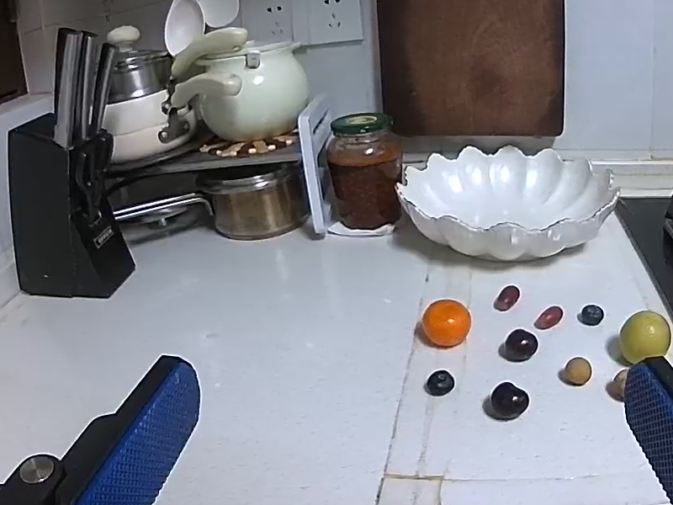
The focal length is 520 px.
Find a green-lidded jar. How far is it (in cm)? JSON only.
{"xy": [363, 155], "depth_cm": 66.4}
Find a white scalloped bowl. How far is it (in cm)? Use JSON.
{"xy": [508, 204], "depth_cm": 73.8}
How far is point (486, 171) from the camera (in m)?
0.773
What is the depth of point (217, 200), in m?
0.688
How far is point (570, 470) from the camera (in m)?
0.321
